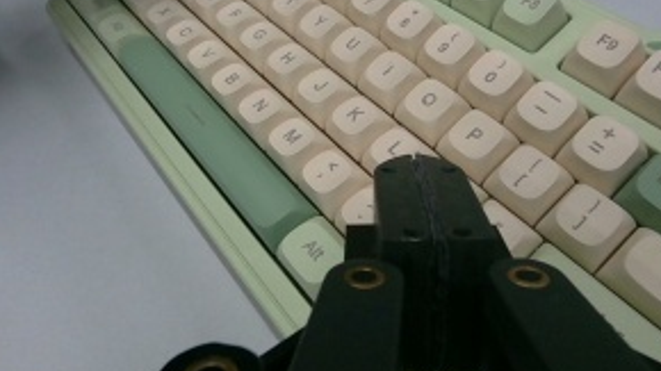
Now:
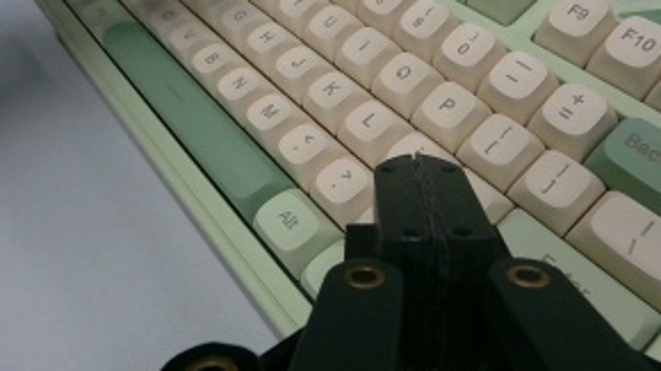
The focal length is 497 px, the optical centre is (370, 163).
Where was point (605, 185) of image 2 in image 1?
[636, 222]
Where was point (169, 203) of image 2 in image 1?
[187, 224]
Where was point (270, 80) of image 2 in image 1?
[291, 103]
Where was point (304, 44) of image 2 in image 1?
[326, 66]
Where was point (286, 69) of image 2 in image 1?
[308, 92]
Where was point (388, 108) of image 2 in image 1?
[413, 135]
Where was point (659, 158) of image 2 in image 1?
out of view
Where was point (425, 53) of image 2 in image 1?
[450, 80]
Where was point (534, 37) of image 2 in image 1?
[561, 65]
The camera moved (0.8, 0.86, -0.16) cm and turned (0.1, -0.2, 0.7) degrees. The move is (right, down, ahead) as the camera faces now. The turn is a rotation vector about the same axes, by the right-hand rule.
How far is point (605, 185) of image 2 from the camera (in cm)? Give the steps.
In image 1: (636, 222)
Lens distortion: small
With the camera's turn undone = (636, 222) rotated by (-0.1, 0.2, -0.7) degrees = (639, 220)
Shift in y = 220 − 185 = 35 px
Pixels from centre = 220 − 163 = 57 px
Depth = (focal length × move down − pixels from centre × move ahead) ÷ shift = (497 × 0.86 − 57 × (-0.16)) ÷ 35 = (427.42 − (-9.12)) ÷ 35 = 436.54 ÷ 35 = 12.5 cm
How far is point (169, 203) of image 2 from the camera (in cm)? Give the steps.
In image 1: (187, 224)
Lens distortion: small
With the camera's turn undone = (187, 224) rotated by (-0.1, 0.2, -0.7) degrees = (190, 227)
Shift in y = 227 − 203 = 24 px
Pixels from centre = 227 − 163 = 64 px
Depth = (focal length × move down − pixels from centre × move ahead) ÷ shift = (497 × 0.86 − 64 × (-0.16)) ÷ 24 = (427.42 − (-10.24)) ÷ 24 = 437.66 ÷ 24 = 18.2 cm
